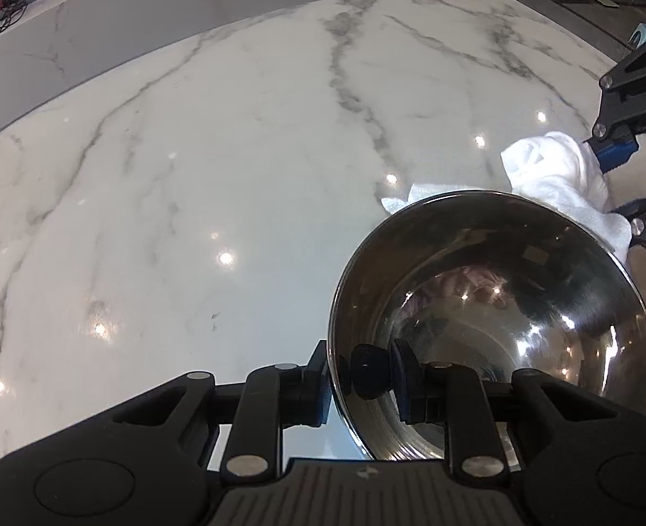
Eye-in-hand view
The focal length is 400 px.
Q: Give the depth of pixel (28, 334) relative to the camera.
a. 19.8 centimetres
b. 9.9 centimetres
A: a.
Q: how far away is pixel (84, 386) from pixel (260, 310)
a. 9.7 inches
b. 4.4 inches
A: b.
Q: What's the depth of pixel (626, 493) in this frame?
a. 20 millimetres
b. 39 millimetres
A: b.
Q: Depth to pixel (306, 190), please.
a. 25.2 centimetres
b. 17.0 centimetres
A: a.
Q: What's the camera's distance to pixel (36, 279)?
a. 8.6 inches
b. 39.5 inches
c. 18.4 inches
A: a.
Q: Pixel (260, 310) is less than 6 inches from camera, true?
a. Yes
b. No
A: b.
